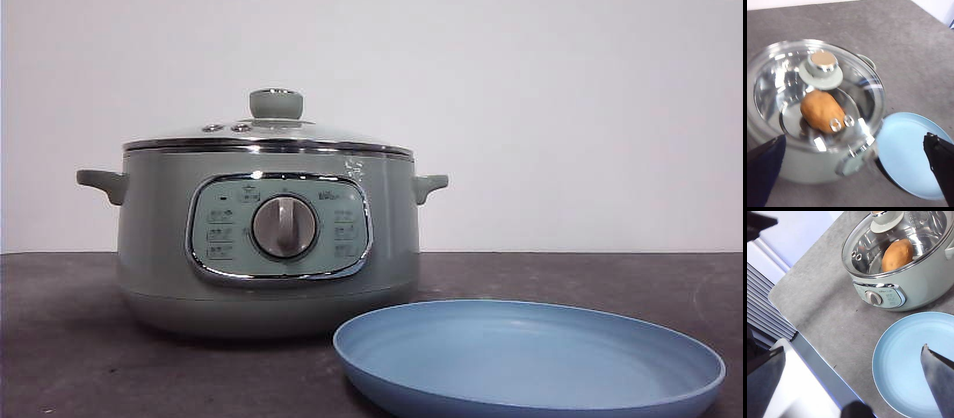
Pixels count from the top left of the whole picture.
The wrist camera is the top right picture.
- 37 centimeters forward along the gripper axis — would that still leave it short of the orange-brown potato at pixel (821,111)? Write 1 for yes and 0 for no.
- 0
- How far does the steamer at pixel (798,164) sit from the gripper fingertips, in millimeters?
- 208 millimeters in a straight line.
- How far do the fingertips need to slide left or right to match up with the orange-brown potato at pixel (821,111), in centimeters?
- Probably 6.2 centimeters left.
